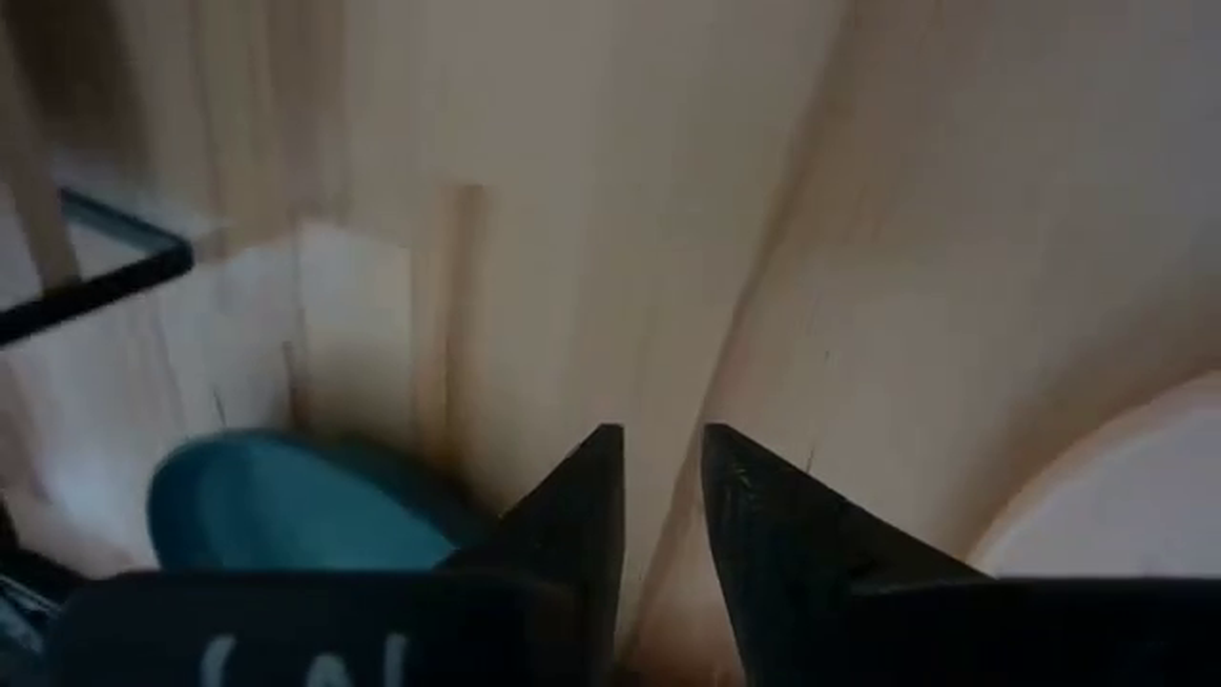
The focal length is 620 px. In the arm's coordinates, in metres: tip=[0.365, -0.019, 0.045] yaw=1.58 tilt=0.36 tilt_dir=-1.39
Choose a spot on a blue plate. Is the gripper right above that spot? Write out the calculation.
Blue plate: pixel (269, 502)
Where the gripper would land: (730, 345)
Error right in the picture ≈ -0.184 m
Error up in the picture ≈ -0.097 m
Picture right, in the arm's axes = (cos(yaw), sin(yaw)) = (cos(1.58), sin(1.58)) = (-0.009, 1.000)
Picture up, in the arm's axes = (-sin(yaw), cos(yaw)) = (-1.000, -0.009)
Move = error right × picture right + error up × picture up = -0.184 × (-0.009, 1.000) + (-0.097) × (-1.000, -0.009) = (0.099, -0.183) m
Target = tip + move = (0.365, -0.019) + (0.099, -0.183) = (0.464, -0.202) m
Distance to move = √(0.099² + (-0.183)²) = 0.208 m
Lined up (within 0.02 m)? 0.208 ≥ 0.02, so no
